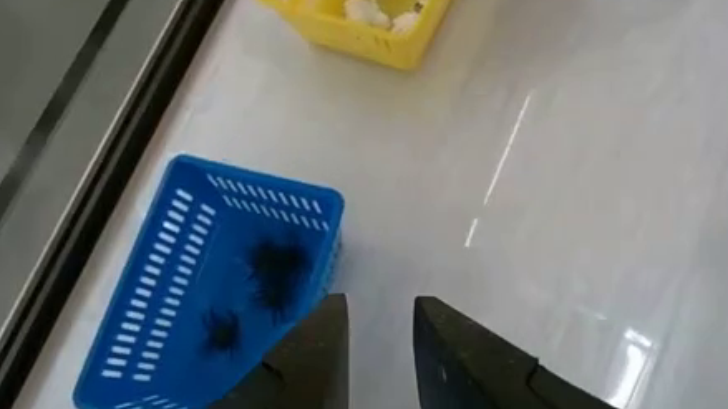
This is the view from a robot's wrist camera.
Which object, the surface at (14, 136) or the surface at (22, 373), has more distance to the camera? -> The surface at (14, 136)
Is the distance from the camera to the surface at (68, 156) smaller than the distance from the camera to the surface at (291, 7)? Reply YES or NO. -> NO
Checking: how far is the surface at (22, 373) from the surface at (168, 211)? -> 6.5 inches
How far from the camera would you say the surface at (470, 308) is? -> 12.1 inches
How far from the camera would you say the surface at (269, 244) is? -> 13.4 inches
From where this photo was taken, how far away is the surface at (168, 211)? -> 12.5 inches
Straight-line distance, the surface at (291, 7) to the surface at (68, 156)? -> 57.2 inches
